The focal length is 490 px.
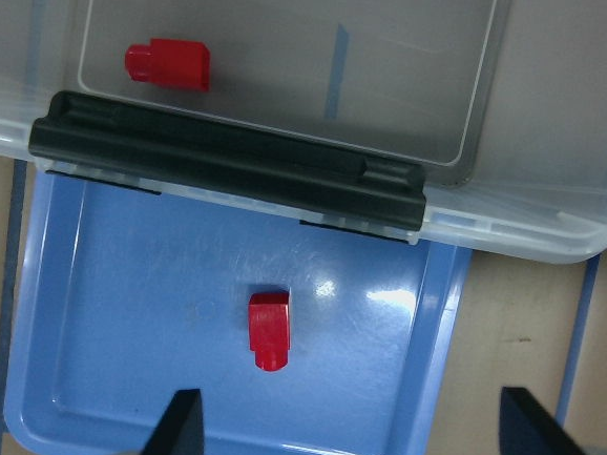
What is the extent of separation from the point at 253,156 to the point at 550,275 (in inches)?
11.90

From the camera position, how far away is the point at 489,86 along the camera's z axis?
38.5cm

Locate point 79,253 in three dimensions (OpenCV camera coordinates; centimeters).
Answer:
(-18.1, 2.1, 39.8)

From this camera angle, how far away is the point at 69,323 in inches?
15.95

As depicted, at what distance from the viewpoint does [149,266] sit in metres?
0.400

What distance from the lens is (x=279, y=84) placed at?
0.381m

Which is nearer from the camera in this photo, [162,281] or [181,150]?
[181,150]

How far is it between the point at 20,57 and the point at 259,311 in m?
0.271

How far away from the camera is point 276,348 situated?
381 millimetres

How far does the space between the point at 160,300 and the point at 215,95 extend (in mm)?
172

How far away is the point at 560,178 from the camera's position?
0.275 m

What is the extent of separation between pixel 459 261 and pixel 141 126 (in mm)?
257

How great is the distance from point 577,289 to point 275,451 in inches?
11.40

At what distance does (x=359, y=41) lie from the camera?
0.378 m

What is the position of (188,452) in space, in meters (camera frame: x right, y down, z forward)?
(-0.031, 0.060, 0.132)

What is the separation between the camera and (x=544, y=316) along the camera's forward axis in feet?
1.340

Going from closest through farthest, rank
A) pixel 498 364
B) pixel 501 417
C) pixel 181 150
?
pixel 501 417
pixel 181 150
pixel 498 364

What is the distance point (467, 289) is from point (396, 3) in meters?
0.238

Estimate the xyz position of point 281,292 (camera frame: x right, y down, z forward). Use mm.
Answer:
(-18, 54, 403)

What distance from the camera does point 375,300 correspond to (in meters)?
0.405

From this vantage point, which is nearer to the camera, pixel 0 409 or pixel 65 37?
pixel 65 37

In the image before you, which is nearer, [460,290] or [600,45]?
[600,45]

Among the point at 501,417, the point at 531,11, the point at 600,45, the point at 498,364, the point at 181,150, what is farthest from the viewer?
the point at 498,364
